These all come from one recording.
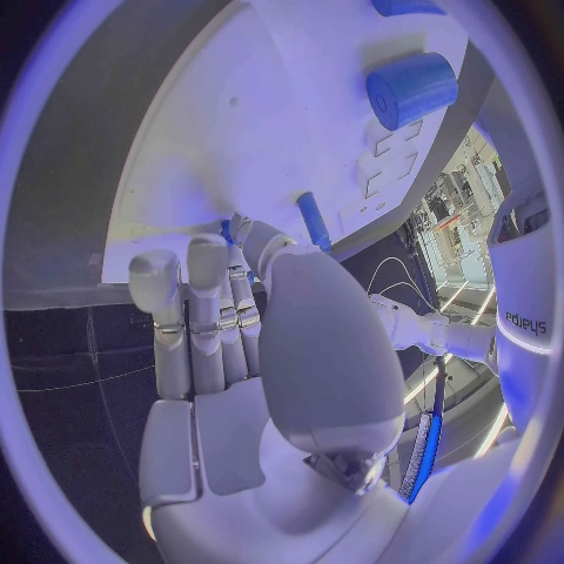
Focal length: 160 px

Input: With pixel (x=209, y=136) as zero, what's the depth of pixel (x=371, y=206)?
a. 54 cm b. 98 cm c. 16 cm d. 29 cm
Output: c.
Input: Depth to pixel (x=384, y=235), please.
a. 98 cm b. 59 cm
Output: b.
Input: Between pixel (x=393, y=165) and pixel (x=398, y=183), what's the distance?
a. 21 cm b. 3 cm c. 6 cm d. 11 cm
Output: d.
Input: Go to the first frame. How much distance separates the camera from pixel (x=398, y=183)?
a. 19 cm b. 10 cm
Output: a.
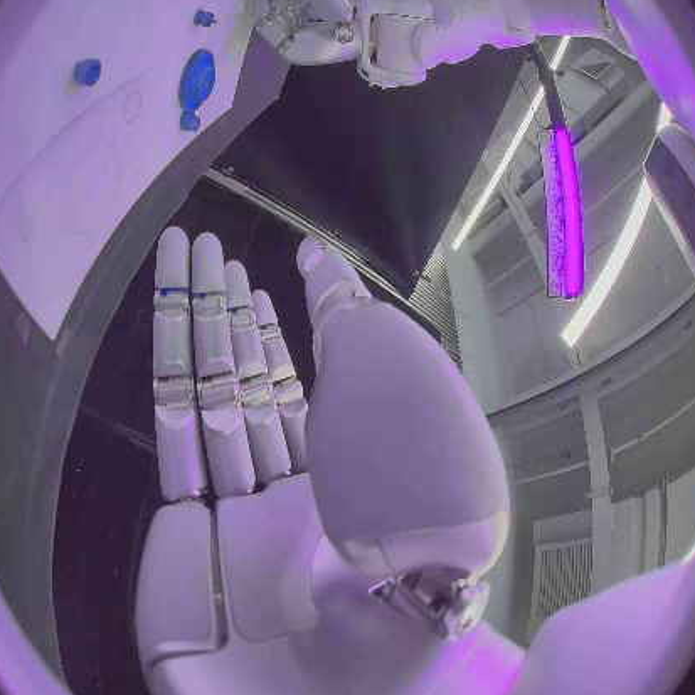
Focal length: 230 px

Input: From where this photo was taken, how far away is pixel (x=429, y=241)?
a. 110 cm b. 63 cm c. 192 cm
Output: a.
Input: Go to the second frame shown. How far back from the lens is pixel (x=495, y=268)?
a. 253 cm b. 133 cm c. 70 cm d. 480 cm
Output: a.
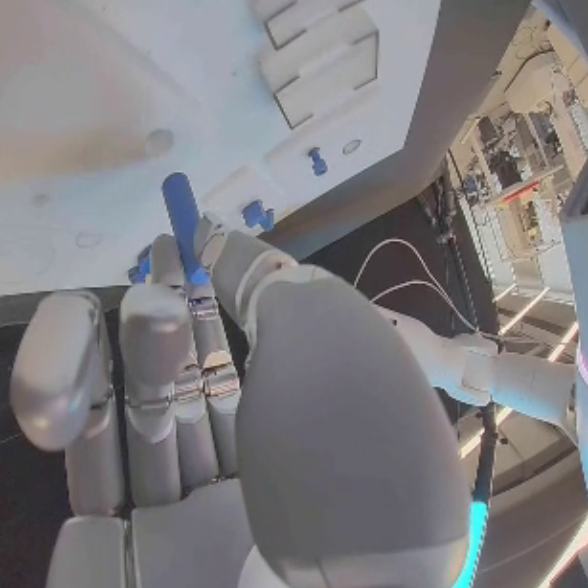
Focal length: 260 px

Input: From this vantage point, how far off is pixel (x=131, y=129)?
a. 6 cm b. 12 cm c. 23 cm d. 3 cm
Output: b.
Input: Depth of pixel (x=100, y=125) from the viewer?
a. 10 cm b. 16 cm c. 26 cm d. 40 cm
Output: a.
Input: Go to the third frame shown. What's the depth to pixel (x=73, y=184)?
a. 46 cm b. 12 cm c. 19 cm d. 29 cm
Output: b.
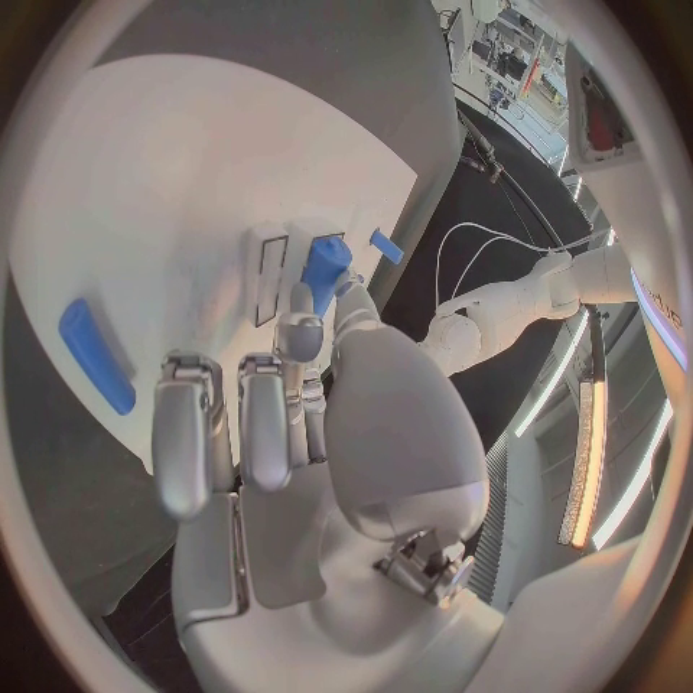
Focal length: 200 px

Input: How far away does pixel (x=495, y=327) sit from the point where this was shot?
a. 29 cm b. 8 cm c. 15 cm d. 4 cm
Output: a.
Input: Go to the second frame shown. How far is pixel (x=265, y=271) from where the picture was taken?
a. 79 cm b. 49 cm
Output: a.
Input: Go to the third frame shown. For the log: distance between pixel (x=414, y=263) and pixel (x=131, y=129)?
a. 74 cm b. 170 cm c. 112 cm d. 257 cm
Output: a.
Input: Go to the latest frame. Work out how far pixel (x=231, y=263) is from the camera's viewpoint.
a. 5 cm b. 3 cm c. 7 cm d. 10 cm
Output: d.
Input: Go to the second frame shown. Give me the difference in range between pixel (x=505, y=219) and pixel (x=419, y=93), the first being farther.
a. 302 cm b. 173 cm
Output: b.
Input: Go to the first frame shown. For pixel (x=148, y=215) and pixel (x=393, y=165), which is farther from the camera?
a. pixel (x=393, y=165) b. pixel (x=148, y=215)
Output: a.
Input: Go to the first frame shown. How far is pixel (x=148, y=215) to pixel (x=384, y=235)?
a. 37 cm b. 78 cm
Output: b.
